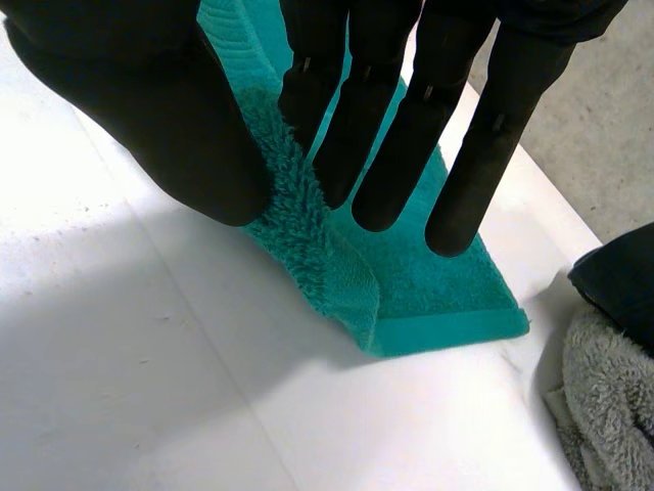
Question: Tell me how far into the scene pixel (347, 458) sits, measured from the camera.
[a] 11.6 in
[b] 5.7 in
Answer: [b] 5.7 in

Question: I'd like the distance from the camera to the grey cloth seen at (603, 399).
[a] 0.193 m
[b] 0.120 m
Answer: [a] 0.193 m

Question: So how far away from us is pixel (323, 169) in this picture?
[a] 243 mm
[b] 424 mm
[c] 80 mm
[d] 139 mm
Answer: [d] 139 mm

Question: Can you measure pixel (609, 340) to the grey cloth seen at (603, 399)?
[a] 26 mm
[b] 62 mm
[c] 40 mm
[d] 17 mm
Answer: [c] 40 mm

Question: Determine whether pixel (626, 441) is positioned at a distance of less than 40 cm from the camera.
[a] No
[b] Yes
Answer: [b] Yes

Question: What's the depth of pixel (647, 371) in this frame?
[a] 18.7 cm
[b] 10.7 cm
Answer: [a] 18.7 cm

